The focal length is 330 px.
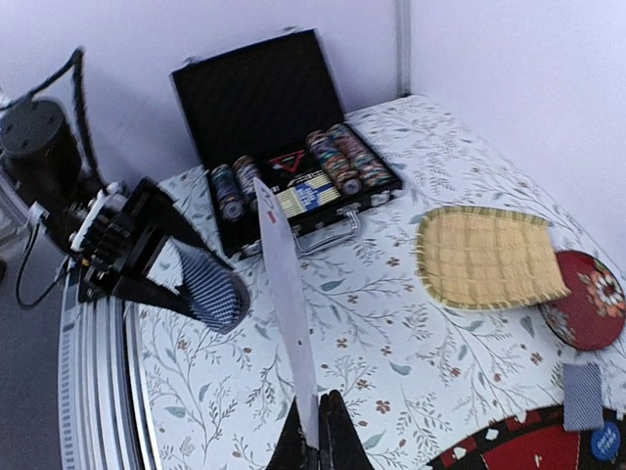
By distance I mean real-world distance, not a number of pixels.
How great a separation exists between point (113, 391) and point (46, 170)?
33.5cm

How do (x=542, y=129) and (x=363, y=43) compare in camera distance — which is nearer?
(x=542, y=129)

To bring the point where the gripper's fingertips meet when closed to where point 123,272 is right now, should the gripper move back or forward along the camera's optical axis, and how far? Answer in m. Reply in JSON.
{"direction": "forward", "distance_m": 0.139}

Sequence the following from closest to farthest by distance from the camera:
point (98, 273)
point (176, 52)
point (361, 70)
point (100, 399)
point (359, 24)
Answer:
point (98, 273), point (100, 399), point (176, 52), point (359, 24), point (361, 70)

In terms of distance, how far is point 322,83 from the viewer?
0.611m

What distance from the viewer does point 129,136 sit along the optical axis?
0.626m

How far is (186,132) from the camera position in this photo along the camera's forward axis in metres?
0.674

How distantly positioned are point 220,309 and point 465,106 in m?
0.630

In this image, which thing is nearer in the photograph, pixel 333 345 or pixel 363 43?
pixel 333 345

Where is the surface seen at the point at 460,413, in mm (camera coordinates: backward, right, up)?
(-308, 161, -200)

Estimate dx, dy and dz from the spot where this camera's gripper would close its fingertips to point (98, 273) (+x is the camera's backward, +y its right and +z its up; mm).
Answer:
(-133, -174, 20)

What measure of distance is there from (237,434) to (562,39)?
677mm

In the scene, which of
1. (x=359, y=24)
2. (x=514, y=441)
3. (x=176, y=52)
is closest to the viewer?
(x=514, y=441)

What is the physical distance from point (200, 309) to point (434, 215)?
344 millimetres

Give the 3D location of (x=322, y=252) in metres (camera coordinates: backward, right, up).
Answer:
(-0.481, 0.011, -0.028)

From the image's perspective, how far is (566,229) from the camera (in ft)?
1.423

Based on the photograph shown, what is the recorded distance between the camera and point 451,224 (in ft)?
1.482

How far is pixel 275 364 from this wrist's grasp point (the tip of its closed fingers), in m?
0.310

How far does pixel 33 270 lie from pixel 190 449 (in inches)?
20.95

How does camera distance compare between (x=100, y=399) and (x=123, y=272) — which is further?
(x=100, y=399)

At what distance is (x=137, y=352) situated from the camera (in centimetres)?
40.9

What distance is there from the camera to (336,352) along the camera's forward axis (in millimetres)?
382

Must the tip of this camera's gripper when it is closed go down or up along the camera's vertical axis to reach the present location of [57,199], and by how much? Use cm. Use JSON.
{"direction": "up", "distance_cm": 8.0}

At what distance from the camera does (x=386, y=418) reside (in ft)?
1.053

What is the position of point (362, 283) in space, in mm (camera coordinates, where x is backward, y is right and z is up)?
(-439, 64, -67)

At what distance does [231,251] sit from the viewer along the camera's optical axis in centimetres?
47.1

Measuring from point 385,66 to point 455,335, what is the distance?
643mm
